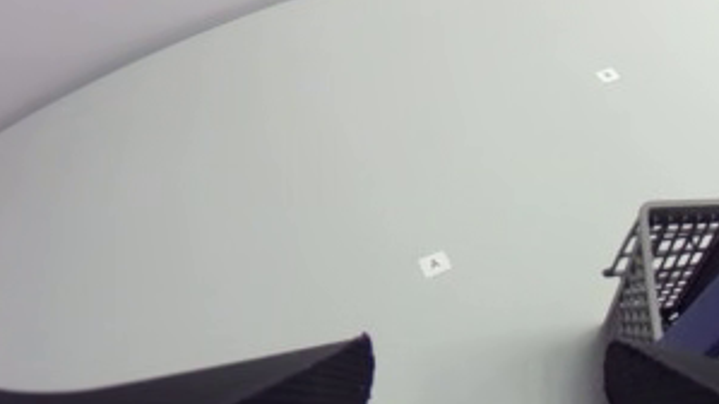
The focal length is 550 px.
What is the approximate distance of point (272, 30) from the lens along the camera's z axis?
54.6 cm

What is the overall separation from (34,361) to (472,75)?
434mm

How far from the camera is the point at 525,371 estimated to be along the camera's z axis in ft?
0.96

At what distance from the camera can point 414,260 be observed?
13.90 inches

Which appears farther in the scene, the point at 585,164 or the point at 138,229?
the point at 138,229

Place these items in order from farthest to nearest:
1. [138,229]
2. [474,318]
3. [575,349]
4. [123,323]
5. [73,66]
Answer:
[73,66], [138,229], [123,323], [474,318], [575,349]

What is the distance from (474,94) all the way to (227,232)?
8.86 inches

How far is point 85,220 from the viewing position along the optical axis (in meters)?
0.44

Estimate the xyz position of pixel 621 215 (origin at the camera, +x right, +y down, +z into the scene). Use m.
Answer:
(0.178, 0.009, 0.342)

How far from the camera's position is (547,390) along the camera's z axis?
0.930 feet

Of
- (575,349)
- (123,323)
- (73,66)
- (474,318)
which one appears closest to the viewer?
(575,349)

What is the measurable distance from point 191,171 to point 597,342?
1.107 ft

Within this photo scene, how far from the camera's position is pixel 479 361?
303mm

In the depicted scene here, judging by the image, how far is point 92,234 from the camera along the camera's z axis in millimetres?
427

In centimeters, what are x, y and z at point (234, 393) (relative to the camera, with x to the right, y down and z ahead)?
(-1.8, 2.5, 6.9)

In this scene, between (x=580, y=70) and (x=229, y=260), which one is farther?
(x=580, y=70)

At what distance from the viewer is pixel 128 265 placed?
399 millimetres

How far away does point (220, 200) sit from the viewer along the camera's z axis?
0.42 m

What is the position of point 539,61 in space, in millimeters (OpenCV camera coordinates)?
(155, -126, 450)

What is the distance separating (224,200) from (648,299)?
315mm

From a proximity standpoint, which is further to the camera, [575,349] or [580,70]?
[580,70]

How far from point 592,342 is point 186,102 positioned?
411mm

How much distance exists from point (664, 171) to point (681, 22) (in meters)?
0.21
